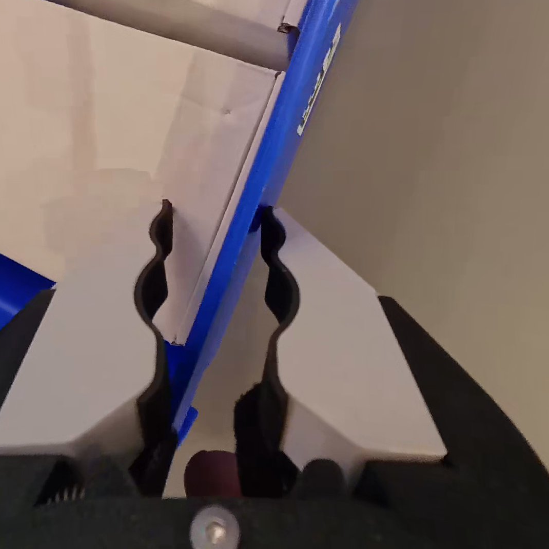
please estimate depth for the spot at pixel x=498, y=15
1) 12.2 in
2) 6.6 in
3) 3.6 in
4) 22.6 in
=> 2)
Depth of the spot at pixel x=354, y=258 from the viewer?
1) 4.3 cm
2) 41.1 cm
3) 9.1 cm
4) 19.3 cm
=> 4)
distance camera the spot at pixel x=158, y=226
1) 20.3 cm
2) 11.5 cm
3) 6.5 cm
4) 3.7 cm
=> 2)
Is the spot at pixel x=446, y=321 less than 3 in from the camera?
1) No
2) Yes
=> 1)
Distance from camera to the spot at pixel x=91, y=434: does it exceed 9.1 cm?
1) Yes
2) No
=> 2)
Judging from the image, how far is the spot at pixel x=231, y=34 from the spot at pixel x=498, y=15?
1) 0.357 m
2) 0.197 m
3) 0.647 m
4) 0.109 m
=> 4)
